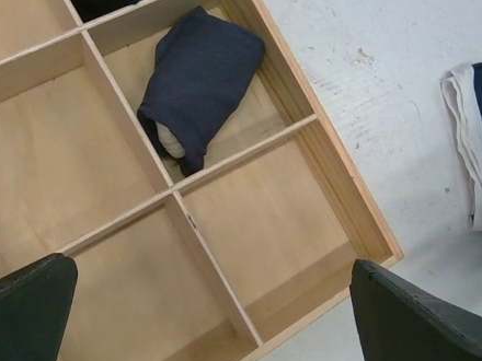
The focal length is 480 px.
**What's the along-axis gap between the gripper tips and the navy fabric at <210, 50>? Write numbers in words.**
nineteen centimetres

